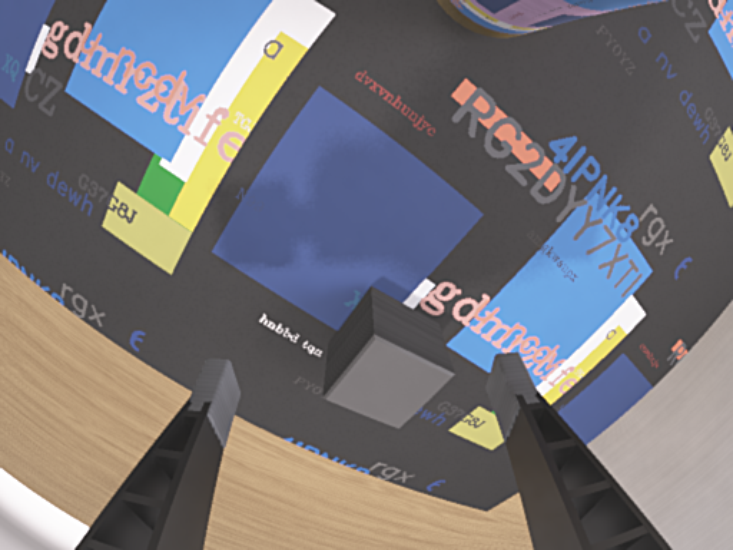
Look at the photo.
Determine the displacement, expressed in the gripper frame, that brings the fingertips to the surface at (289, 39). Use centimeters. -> Left: 3.0 cm, up: 10.7 cm, forward: 8.7 cm
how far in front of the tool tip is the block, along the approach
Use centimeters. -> 3.5 cm
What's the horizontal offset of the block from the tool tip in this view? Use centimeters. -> Right: 1.0 cm
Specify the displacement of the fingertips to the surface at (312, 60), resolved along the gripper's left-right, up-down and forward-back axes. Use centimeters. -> Left: 2.0 cm, up: 9.7 cm, forward: 8.6 cm
